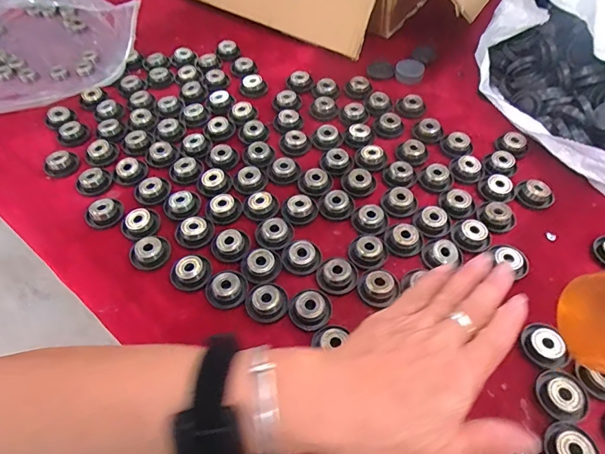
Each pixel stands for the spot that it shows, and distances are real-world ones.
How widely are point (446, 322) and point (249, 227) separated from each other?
18.9 cm

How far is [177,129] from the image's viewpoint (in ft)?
1.445

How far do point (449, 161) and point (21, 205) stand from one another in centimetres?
42.2

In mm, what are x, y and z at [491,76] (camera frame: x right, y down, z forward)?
(214, -170, 467)

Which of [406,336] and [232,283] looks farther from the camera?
[232,283]

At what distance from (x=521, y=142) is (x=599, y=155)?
0.067 metres

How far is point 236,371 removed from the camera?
0.215m

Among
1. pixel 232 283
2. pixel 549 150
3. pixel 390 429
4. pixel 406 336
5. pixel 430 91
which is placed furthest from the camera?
pixel 430 91

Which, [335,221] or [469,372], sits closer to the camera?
[469,372]

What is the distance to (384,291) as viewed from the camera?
31.8 cm

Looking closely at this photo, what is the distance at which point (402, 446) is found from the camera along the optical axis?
207 mm

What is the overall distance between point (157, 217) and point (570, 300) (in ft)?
1.045

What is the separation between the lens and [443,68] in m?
0.508

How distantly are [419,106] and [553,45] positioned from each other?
0.147m

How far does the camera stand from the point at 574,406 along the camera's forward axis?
27.3cm

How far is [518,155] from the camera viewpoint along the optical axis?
0.416 m

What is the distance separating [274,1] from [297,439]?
129.1 centimetres

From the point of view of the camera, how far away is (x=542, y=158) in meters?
0.411

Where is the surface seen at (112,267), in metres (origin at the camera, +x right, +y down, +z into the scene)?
(-0.159, 0.034, 0.344)

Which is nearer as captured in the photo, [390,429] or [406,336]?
[390,429]

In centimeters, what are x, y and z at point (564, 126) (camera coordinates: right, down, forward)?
(25.2, -9.6, 39.5)

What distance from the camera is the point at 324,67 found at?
0.515 m

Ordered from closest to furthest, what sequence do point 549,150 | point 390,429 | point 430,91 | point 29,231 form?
point 390,429 → point 29,231 → point 549,150 → point 430,91
